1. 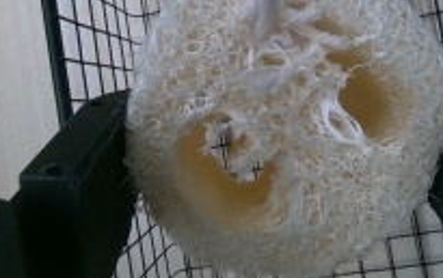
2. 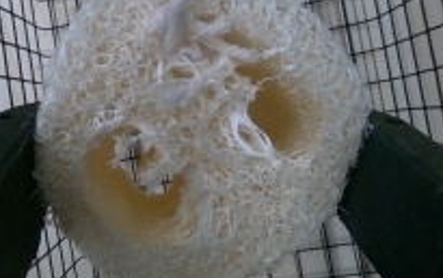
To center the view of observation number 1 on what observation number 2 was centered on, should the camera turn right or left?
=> right
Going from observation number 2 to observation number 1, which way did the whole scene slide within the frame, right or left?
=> right
